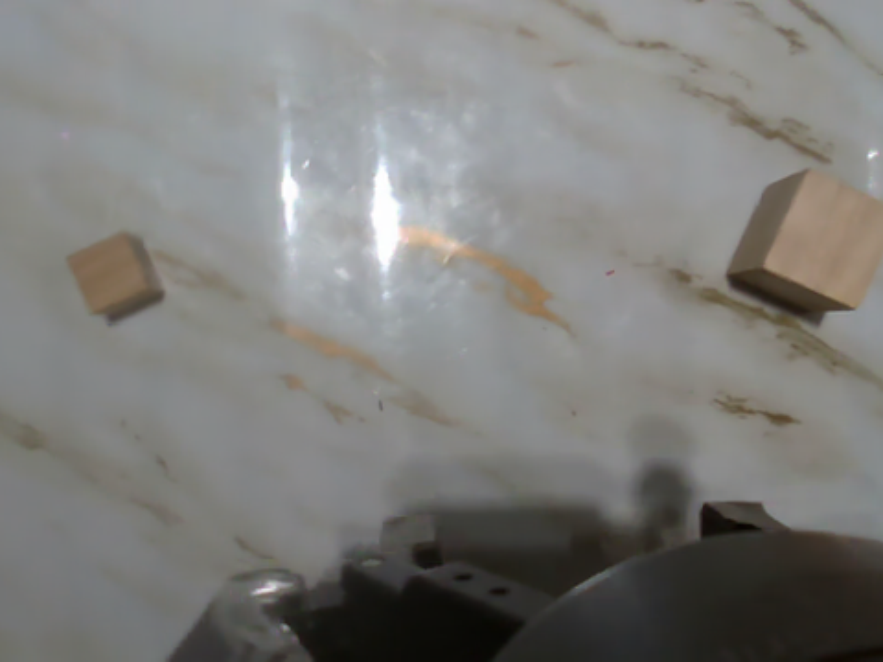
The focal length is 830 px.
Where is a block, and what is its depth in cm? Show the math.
Pixel: (819, 232)
Edge pixels: (753, 214), (874, 271)
Size in pixels = sqrt((874 - 753)^2 + (271 - 214)^2) = 134 px
Physical size ≈ 6.3 cm
Depth = focal length * physical size / size in pixels = 830 * 6.3 / 134 = 39.0 cm
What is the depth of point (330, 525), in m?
0.425
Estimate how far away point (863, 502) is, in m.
0.436
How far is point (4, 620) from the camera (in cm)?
41.9
